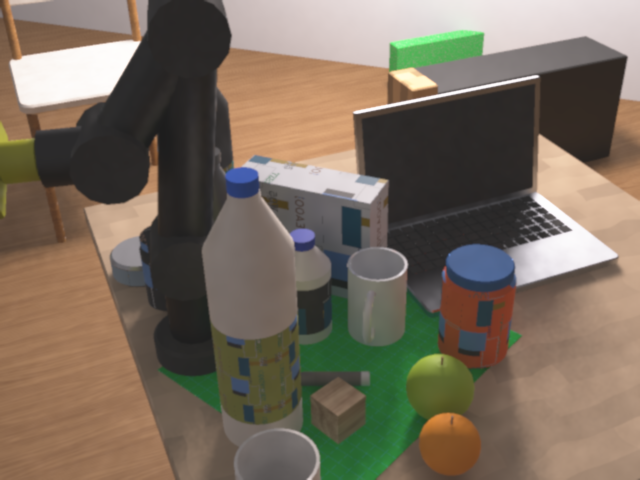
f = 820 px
- the jar at (477, 305) / the marker at (330, 376) distance: 7 in
- the bottle at (253, 313) / pixel (619, 288) distance: 22 in
- pixel (222, 320) / pixel (256, 474) distance: 6 in
- pixel (448, 386) / pixel (500, 262) distance: 6 in
